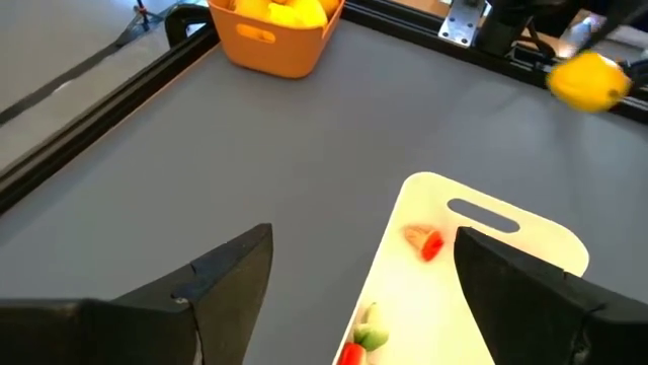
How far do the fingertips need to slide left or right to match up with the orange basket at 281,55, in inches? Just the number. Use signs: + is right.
-2.6

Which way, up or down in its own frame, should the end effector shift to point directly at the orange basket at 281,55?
up

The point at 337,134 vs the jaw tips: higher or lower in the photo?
higher

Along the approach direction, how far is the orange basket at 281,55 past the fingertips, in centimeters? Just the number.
32.9

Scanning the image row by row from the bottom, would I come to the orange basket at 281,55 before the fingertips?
no

